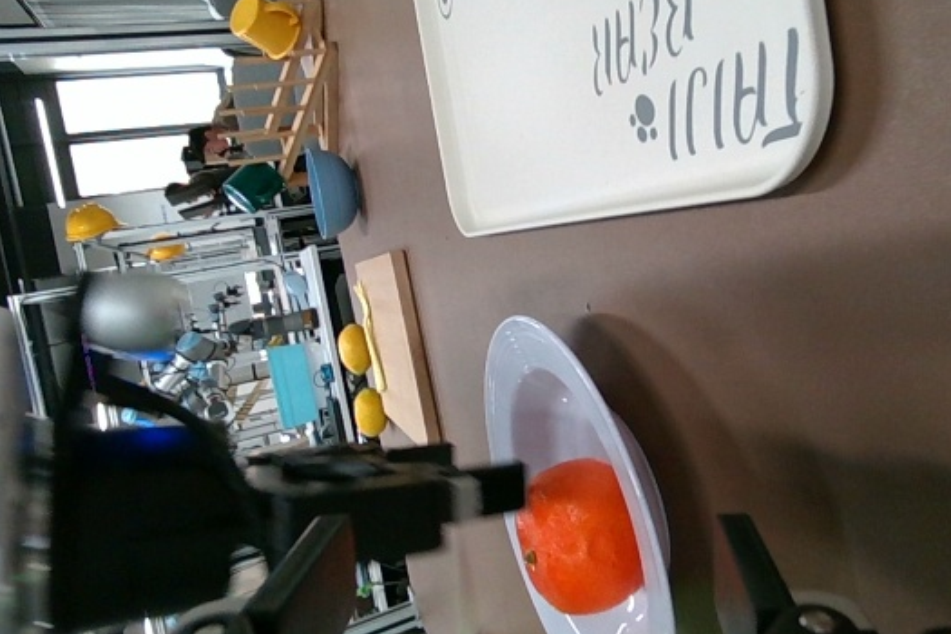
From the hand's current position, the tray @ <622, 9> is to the right.
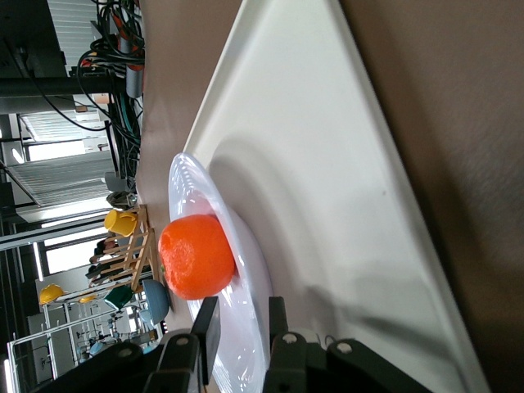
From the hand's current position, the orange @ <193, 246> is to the left.
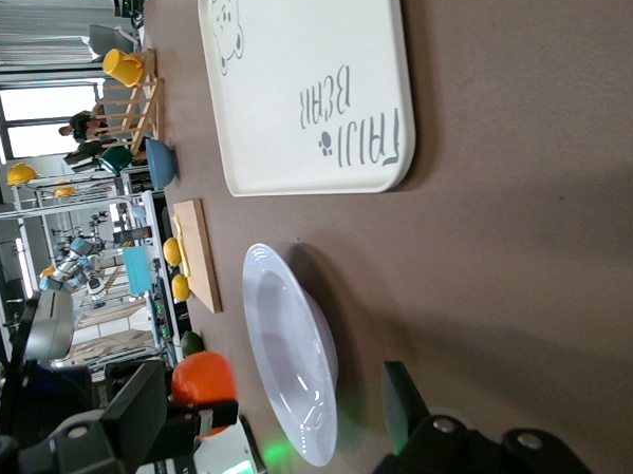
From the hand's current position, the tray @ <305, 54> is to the right.
